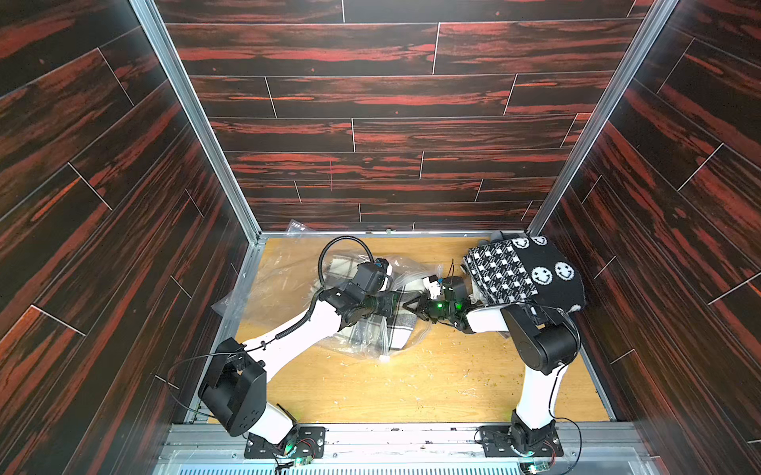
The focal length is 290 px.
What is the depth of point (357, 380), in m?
0.859
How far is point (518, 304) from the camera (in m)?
0.592
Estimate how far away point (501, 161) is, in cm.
98.8
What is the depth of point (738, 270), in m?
0.537
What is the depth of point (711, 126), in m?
0.582
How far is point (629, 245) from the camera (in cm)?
77.3
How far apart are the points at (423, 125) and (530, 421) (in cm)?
83.2
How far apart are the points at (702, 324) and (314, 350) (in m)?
0.937
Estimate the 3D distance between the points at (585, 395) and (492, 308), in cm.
47.0
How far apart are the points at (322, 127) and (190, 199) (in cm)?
44.5
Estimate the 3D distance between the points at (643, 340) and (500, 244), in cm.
43.9
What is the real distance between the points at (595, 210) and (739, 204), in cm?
36.3
